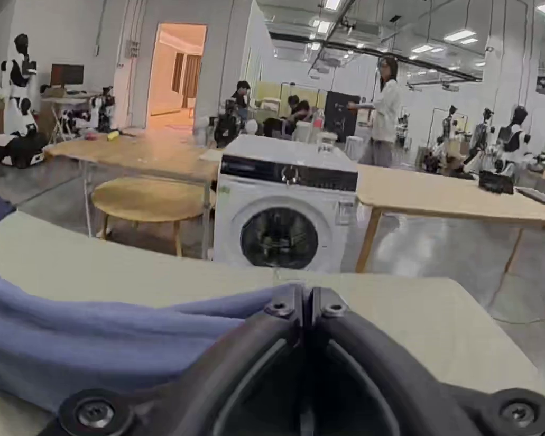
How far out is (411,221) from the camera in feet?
10.396

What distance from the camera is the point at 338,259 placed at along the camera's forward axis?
135.6cm

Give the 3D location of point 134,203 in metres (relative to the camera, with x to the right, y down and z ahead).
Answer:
(-0.784, -0.056, 1.609)

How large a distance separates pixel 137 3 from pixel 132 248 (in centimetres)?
619.0

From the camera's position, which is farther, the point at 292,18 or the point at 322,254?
the point at 292,18

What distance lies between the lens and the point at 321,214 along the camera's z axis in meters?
1.270

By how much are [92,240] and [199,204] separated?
0.844 metres

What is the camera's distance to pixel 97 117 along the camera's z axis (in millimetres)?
3153

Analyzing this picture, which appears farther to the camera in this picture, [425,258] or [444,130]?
[444,130]

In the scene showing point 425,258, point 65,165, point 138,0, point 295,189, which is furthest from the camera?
point 138,0

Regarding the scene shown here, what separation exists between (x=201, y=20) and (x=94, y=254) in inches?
235.21

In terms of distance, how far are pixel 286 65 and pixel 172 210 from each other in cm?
701.8

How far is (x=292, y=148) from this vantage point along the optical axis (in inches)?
56.86

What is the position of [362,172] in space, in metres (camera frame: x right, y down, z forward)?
(0.515, -0.253, 1.656)

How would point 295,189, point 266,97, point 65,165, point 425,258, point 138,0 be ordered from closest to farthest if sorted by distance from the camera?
1. point 295,189
2. point 425,258
3. point 65,165
4. point 138,0
5. point 266,97

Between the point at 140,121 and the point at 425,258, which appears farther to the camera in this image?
the point at 140,121

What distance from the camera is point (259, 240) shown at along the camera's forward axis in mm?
1371

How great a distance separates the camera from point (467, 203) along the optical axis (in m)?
1.302

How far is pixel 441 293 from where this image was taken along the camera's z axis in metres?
0.879

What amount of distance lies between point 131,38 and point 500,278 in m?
7.014

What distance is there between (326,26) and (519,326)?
8390 millimetres

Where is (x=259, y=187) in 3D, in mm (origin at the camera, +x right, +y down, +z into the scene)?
(-53, -122, 1231)

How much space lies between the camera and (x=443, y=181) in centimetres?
171.1
